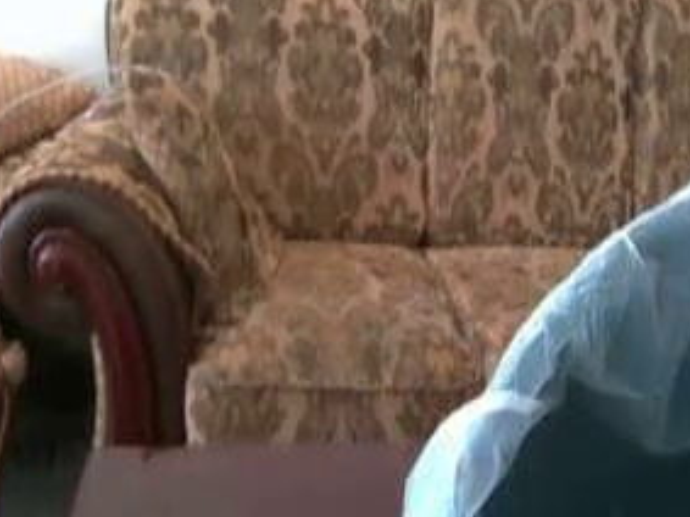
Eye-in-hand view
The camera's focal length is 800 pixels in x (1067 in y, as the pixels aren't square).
Distance from camera: which is greater, the point at [106, 184] or the point at [215, 8]?
Answer: point at [215, 8]
How far does the point at [488, 45] sit from the point at [106, 184] (metres)? Round it. Just the number.
Answer: 1.0
does the point at [488, 45] sit further than 1.4 m away from the lens
Answer: Yes
Estimate the camera's range to the point at [59, 320]. Answer in metres. Round it. Just the number.
Answer: 1.4
How far is the point at [483, 96] from me, looking through this camera (metres)? Round it. Just the number.
Answer: 2.0
need distance the point at [215, 8] to the point at [110, 164]
Answer in metres. Round it. Just the number.
Answer: 0.6
Compute the depth of the point at [84, 91] in camera coordinates. Answer in metres. Round it. Just the number.
Answer: 1.9
